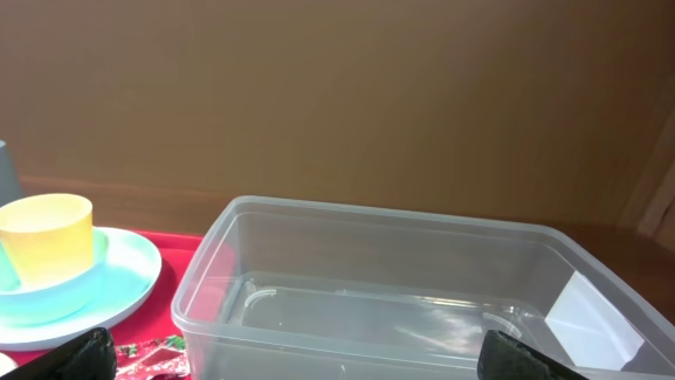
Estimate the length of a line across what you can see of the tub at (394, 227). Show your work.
True size ≈ 32.3 cm
Opposite edges: (171, 308), (653, 308)
Apparent size = 653 − 171 = 482 px
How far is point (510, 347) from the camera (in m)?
0.08
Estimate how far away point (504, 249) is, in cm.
35.8
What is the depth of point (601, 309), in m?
0.29
